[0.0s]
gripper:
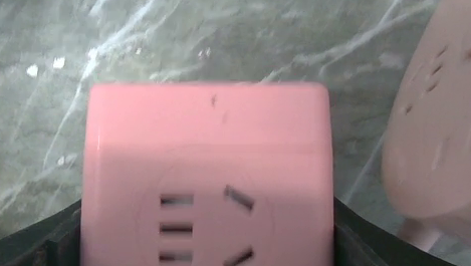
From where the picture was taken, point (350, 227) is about 4.0 inches away.
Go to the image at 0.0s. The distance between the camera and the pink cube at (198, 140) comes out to 4.1 inches.
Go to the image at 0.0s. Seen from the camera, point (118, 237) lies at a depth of 4.0 inches.
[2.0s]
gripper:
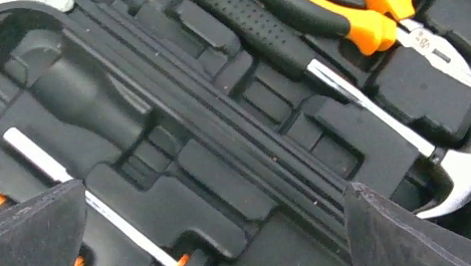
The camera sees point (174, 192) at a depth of 8.1 inches.
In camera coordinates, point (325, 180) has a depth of 8.1 inches.
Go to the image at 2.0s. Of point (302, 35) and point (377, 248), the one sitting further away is point (302, 35).
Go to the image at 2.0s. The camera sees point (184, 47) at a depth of 8.8 inches.
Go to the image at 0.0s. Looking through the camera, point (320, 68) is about 6.2 inches away.
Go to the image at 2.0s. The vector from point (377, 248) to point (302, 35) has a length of 5.9 inches.
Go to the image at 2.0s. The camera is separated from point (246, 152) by 8.0 inches.
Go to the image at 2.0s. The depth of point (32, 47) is 9.0 inches.
